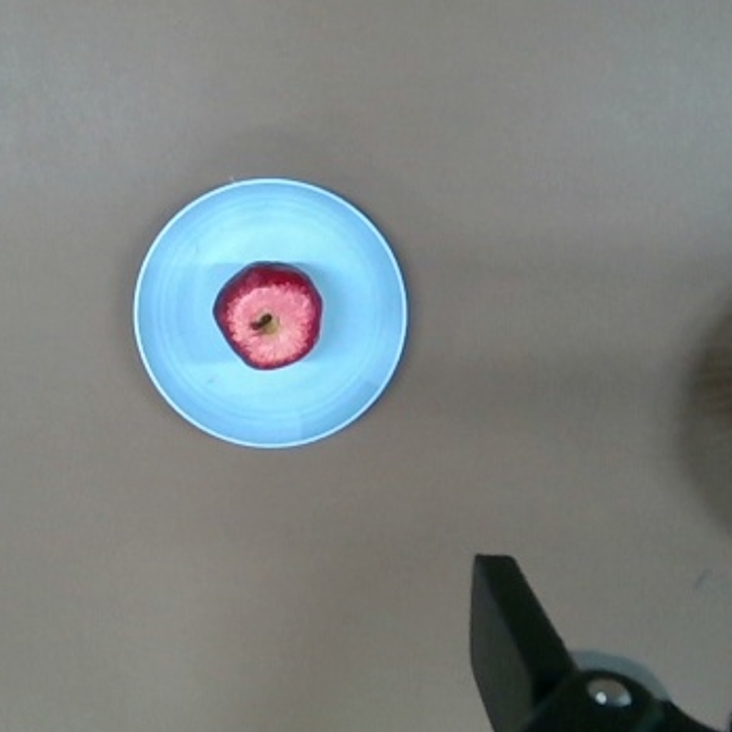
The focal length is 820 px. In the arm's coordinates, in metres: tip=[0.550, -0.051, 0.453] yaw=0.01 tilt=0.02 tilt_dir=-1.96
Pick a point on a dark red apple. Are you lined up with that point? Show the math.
Dark red apple: pixel (268, 314)
Where the gripper would land: (272, 328)
Error right in the picture ≈ -0.003 m
Error up in the picture ≈ 0.009 m
Picture right, in the arm's axes = (cos(yaw), sin(yaw)) = (cos(0.01), sin(0.01)) = (1.000, 0.010)
Picture up, in the arm's axes = (-sin(yaw), cos(yaw)) = (-0.010, 1.000)
Move = error right * picture right + error up * picture up = -0.003 * (1.000, 0.010) + 0.009 * (-0.010, 1.000) = (-0.003, 0.009) m
New position = tip + move = (0.550, -0.051) + (-0.003, 0.009) = (0.547, -0.042) m
Length of the move = sqrt((-0.003)^2 + 0.009^2) = 0.009 m
Lined up (within 0.02 m)? 0.009 < 0.02, so yes
